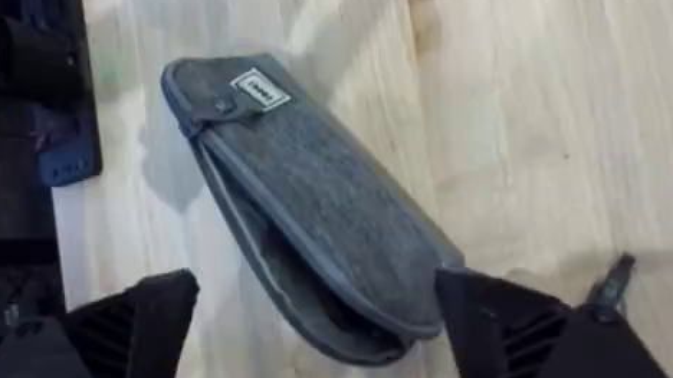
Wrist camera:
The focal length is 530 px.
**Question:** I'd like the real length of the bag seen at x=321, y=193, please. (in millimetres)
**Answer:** 219 mm

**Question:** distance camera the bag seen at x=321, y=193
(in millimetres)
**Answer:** 280 mm

